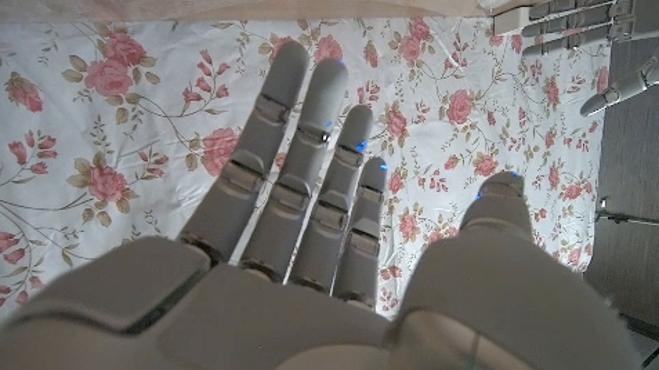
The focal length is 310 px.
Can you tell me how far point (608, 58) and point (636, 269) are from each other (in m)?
1.394

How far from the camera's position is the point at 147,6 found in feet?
1.464

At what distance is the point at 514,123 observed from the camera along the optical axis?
91.5 cm

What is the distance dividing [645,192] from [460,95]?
1.626m

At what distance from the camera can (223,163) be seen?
0.605m

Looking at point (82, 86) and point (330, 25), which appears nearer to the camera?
point (82, 86)

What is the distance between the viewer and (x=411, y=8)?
65.7 cm

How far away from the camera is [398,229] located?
0.787m

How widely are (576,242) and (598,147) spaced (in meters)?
0.322

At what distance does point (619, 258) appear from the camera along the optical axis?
178.8 cm

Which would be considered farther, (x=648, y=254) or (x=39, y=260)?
(x=648, y=254)

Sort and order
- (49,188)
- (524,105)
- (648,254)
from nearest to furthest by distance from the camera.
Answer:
(49,188) < (524,105) < (648,254)

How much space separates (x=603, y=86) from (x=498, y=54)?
48.5 cm

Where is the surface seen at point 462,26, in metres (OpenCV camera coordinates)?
(0.328, -0.356, 0.787)

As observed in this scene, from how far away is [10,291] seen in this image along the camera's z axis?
482 millimetres

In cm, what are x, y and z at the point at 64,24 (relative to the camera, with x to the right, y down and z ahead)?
(-38.5, -21.3, 47.3)

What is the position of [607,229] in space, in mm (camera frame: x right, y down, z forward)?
(1686, 257, 1819)

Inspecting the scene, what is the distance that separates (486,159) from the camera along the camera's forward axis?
88.4 cm

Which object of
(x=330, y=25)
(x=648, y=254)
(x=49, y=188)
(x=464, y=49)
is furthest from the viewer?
(x=648, y=254)

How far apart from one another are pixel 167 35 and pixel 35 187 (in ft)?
1.003

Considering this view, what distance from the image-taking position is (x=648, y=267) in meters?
1.674

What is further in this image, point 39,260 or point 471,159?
point 471,159

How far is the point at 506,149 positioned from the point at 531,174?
15.2 centimetres
